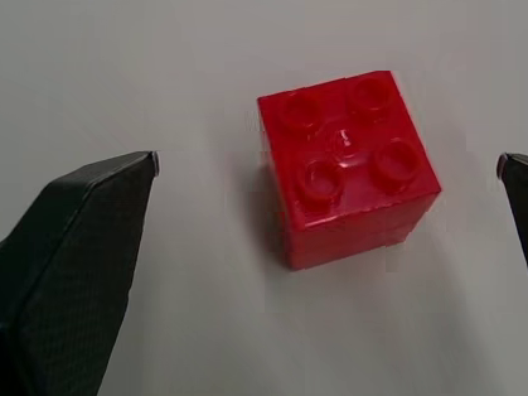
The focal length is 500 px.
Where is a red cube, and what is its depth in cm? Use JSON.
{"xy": [357, 184], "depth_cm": 10.0}
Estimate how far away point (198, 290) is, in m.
0.12
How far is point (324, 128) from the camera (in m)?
0.11
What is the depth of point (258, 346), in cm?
11.2
